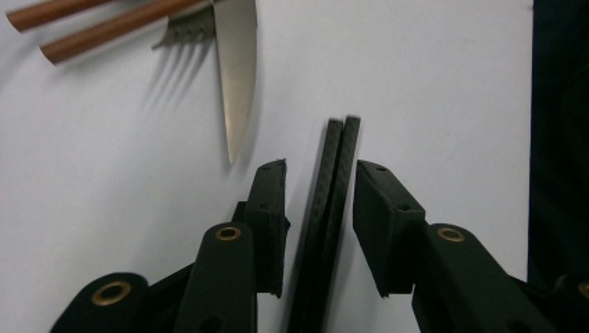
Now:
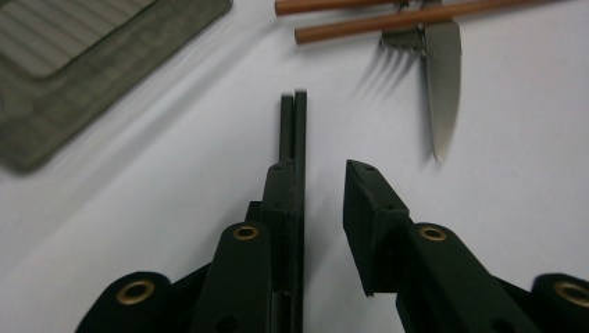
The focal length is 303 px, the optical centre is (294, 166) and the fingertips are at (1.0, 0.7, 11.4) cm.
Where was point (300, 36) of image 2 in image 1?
[49, 54]
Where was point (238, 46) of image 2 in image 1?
out of view
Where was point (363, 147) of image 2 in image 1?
[162, 169]
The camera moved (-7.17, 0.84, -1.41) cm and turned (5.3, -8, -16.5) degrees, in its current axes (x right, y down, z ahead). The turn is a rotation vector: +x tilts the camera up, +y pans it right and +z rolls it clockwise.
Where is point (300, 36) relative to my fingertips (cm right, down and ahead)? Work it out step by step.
In image 1: (49, 54)
Lens distortion: small
Corrected for the turn = (49, 54) rotated by (-5.3, 8, 16.5) degrees = (151, 42)
Parallax in x = 151 - 300 = -149 px
Pixels from centre = 151 - 294 = -143 px
Depth = (focal length * move right - pixels from centre * move ahead) / parallax = (303 * (-7.17) - (-143) * (-1.41)) / (-149) = (-2172.51 - 201.63) / (-149) = -2374.14 / (-149) = 15.9 cm
Right of the camera = (x - centre x) * depth / focal length = (300 - 294) * 15.9 / 303 = 0.3 cm
Down from the camera = (y - centre y) * depth / focal length = (36 - 166) * 15.9 / 303 = -6.8 cm
From the fingertips = (right, down, depth) - fingertips = (0.3, -6.8, 15.9) - (1.0, 0.7, 11.4) = (-0.7, -7.5, 4.5) cm
Would closing now pinch that exact spot? no
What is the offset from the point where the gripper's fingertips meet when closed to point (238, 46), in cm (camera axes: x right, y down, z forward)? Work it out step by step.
In image 1: out of view, so can't triangulate
Depth: about 17.4 cm
Right of the camera = (x - centre x) * depth / focal length = (238 - 294) * 17.4 / 303 = -3.2 cm
Down from the camera = (y - centre y) * depth / focal length = (46 - 166) * 17.4 / 303 = -6.9 cm
From the fingertips = (right, down, depth) - fingertips = (-3.2, -6.9, 17.4) - (1.0, 0.7, 11.4) = (-4.2, -7.6, 6.0) cm
Would closing now pinch that exact spot? no
